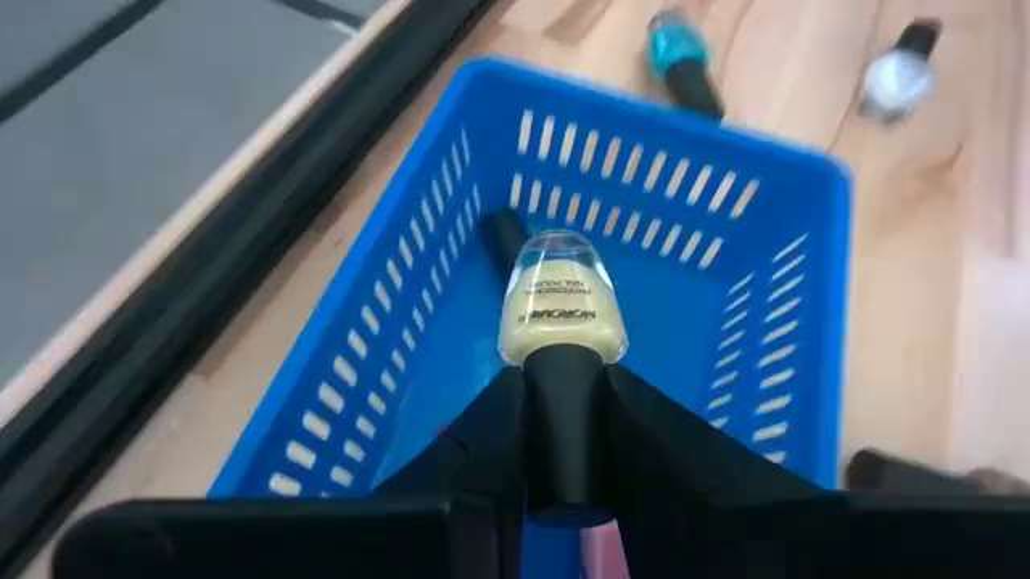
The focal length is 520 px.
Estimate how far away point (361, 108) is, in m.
0.20
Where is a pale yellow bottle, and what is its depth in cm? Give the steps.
Position in the image: (556, 306)
Edges: (504, 299), (615, 295)
Span in the image = √((615 − 504)² + (299 − 295)²) = 111 px
Physical span ≈ 2.4 cm
Distance = focal length × physical span ÷ span in the image = 520 × 2.4 ÷ 111 = 11.2 cm
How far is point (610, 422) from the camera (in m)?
0.09
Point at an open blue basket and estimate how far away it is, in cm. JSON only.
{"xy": [773, 340], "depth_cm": 13.9}
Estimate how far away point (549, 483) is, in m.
0.08
